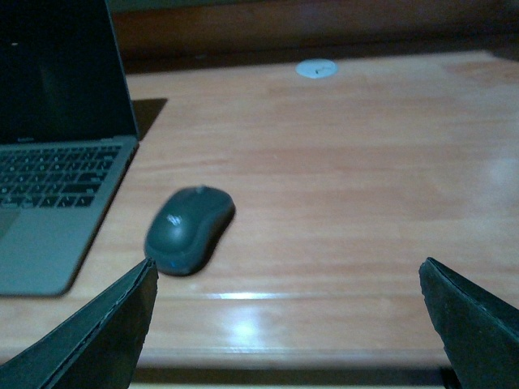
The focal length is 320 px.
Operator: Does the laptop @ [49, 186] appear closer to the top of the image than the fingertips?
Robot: Yes.
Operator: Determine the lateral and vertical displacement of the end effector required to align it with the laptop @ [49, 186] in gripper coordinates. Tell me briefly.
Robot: Move the gripper 9.4 inches left and 3.7 inches down.
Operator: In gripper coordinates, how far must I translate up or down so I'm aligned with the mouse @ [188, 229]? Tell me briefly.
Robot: Go 3.3 inches down.
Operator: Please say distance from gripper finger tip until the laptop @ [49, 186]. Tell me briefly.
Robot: Looks like 13.6 inches.
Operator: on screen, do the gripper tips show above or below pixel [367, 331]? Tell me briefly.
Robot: The gripper tips appear above pixel [367, 331] in the photo.
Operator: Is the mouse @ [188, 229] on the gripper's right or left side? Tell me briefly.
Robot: Left, no doubt.
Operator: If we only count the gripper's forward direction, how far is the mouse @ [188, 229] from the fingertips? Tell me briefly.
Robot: About 5.5 inches along the axis.
